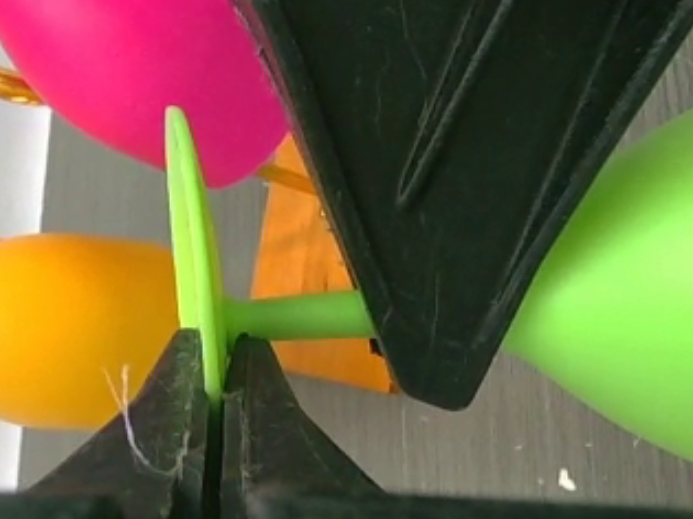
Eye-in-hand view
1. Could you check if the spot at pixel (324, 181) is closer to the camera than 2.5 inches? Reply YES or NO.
NO
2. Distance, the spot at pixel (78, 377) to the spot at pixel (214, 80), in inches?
4.6 inches
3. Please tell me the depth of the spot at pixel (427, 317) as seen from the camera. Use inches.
5.6 inches
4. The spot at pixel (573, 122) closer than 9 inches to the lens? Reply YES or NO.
YES
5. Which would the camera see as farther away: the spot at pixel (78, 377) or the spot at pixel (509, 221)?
The spot at pixel (78, 377)
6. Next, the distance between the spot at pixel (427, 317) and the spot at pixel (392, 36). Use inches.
1.8 inches
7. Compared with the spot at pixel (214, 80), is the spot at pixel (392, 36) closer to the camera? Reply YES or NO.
YES
